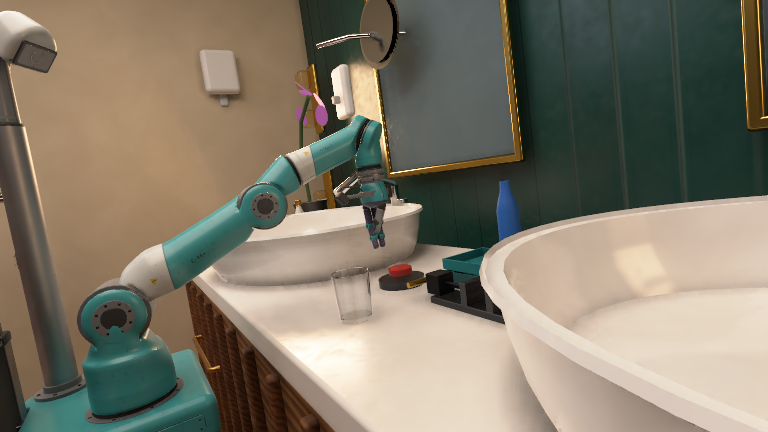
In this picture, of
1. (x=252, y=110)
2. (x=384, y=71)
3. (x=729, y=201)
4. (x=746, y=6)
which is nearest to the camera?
(x=729, y=201)

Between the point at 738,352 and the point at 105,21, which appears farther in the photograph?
the point at 105,21

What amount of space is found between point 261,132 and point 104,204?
1053 mm

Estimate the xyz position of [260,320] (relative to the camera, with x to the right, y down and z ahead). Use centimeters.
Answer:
(-25.5, 21.6, 84.3)

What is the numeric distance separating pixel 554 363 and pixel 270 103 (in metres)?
2.930

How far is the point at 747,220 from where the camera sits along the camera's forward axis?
2.110ft

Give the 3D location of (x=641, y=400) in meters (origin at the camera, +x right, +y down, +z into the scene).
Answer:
(0.131, 0.094, 0.208)

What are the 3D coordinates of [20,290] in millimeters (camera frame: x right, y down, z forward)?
(-1961, 402, 2199)

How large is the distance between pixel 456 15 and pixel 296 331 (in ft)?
4.789

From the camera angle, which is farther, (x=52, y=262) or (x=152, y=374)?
(x=52, y=262)

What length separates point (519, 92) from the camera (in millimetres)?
1539

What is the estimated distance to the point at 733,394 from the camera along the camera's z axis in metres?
0.380

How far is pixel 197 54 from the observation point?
265.5cm

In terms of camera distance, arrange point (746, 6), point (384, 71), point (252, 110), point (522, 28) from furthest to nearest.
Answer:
point (252, 110), point (384, 71), point (522, 28), point (746, 6)

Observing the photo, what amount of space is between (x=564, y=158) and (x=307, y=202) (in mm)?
1314

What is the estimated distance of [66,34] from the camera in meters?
2.296

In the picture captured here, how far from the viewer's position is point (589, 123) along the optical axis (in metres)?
1.333

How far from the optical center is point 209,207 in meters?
2.699

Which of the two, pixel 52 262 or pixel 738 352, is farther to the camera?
pixel 52 262

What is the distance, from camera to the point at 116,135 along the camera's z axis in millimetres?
2424

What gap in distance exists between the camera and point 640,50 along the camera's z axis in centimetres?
117.3

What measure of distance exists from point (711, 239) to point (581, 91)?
2.698 ft

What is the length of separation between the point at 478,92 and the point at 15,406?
1604 millimetres
